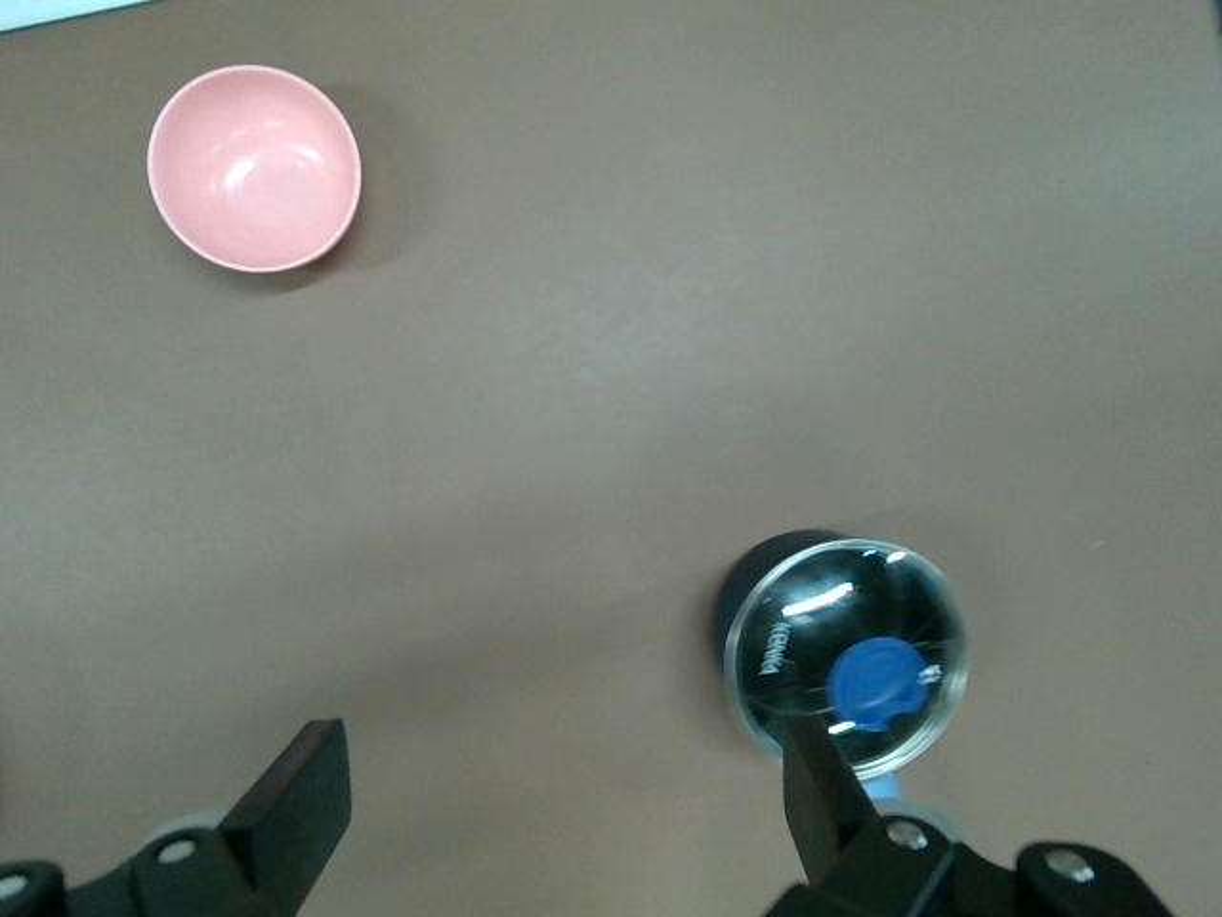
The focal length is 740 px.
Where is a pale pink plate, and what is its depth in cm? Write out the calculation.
Position in the image: (252, 151)
Opposite edges: (147, 169), (359, 169)
Apparent size = 359 - 147 = 212 px
Actual size ~ 13.8 cm
Distance from the camera = focal length * actual size / apparent size = 740 * 13.8 / 212 = 48.2 cm
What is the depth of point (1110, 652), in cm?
61.6
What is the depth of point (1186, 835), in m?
0.631
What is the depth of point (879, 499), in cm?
59.1
